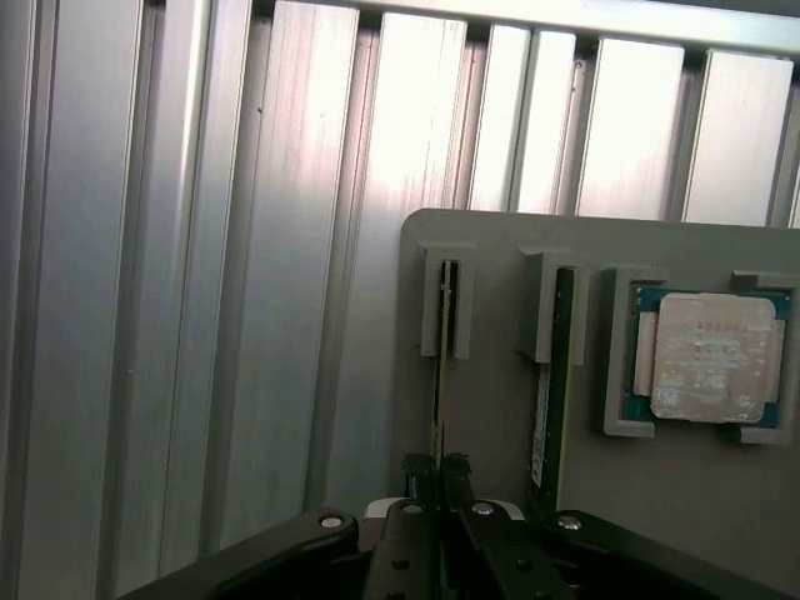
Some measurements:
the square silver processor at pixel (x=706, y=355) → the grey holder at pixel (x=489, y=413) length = 75 mm
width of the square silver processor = 44 mm
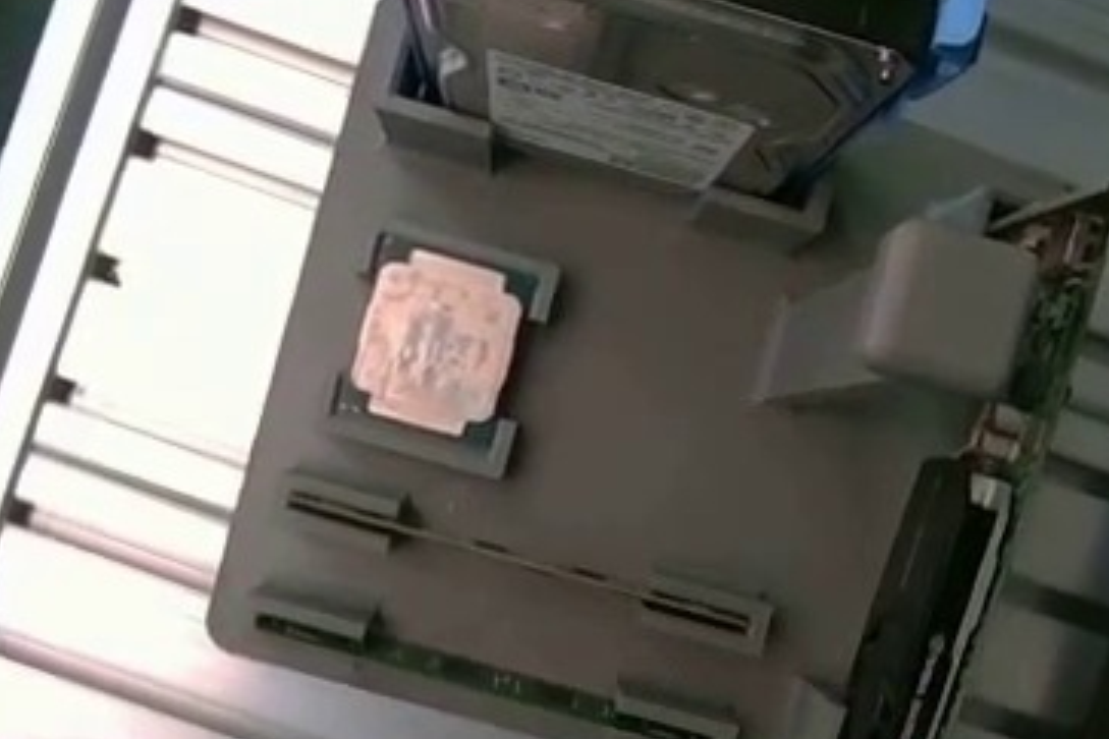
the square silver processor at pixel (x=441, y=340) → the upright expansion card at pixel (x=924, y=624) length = 153 mm
